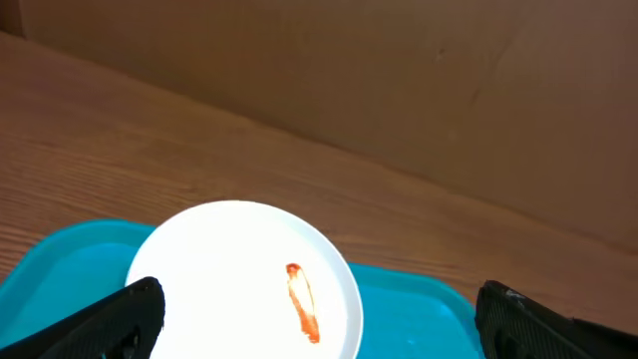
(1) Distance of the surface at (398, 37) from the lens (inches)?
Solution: 20.8 in
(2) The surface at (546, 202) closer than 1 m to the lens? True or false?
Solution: true
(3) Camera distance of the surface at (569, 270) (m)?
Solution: 0.576 m
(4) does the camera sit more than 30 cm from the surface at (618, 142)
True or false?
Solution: true
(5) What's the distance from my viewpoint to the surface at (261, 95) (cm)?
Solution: 59.3 cm
